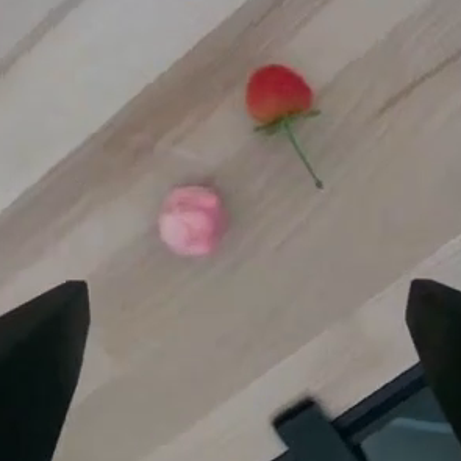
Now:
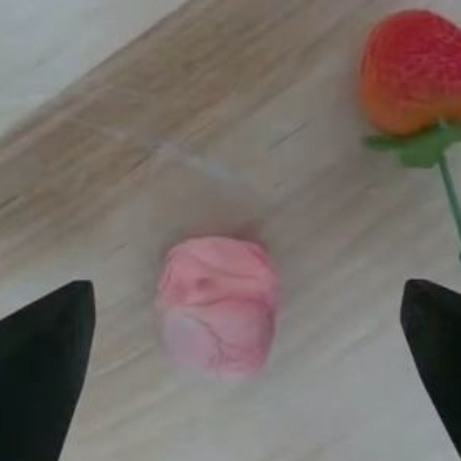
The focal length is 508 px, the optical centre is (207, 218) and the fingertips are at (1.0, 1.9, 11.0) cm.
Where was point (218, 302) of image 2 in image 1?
[188, 211]
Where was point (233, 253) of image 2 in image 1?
[196, 191]
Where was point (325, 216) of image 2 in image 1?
[248, 171]
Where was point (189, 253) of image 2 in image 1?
[175, 194]
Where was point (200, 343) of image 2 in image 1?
[180, 232]
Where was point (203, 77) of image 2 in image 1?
[175, 107]
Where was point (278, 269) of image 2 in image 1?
[226, 202]
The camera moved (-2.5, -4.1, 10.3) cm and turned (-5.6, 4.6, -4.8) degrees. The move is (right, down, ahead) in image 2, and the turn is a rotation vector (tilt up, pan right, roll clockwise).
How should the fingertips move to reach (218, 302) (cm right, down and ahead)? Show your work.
Match in image 1: (188, 211)
Lens distortion: small
Corrected for the turn = (188, 211) rotated by (5.6, -4.6, 4.8) degrees = (149, 158)
Shift in y = 158 − 302 = -144 px
Pixels from centre = 158 − 218 = -60 px
Depth = (focal length × move down − pixels from centre × move ahead) / shift = (508 × (-4.1) − (-60) × 10.3) / (-144) = (-2082.8 − (-618)) / (-144) = -1464.8 / (-144) = 10.2 cm
Right of the camera = (x − centre x) × depth / focal length = (218 − 207) × 10.2 / 508 = 0.2 cm
Down from the camera = (y − centre y) × depth / focal length = (302 − 218) × 10.2 / 508 = 1.7 cm
From the fingertips = (right, down, depth) − fingertips = (0.2, 1.7, 10.2) − (1.0, 1.9, 11.0) = (-0.8, -0.2, -0.8) cm
If I closed now, would that point be between the fingertips? yes
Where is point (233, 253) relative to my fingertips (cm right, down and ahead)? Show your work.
Match in image 1: (196, 191)
Lens distortion: small
Corrected for the turn = (196, 191) rotated by (5.6, -4.6, 4.8) degrees = (159, 138)
Shift in y = 138 − 253 = -115 px
Pixels from centre = 138 − 218 = -80 px
Depth = (focal length × move down − pixels from centre × move ahead) / shift = (508 × (-4.1) − (-80) × 10.3) / (-115) = (-2082.8 − (-824)) / (-115) = -1258.8 / (-115) = 10.9 cm
Right of the camera = (x − centre x) × depth / focal length = (233 − 207) × 10.9 / 508 = 0.6 cm
Down from the camera = (y − centre y) × depth / focal length = (253 − 218) × 10.9 / 508 = 0.8 cm
From the fingertips = (right, down, depth) − fingertips = (0.6, 0.8, 10.9) − (1.0, 1.9, 11.0) = (-0.4, -1.1, -0.1) cm
If I closed now, would that point be between the fingertips? maybe
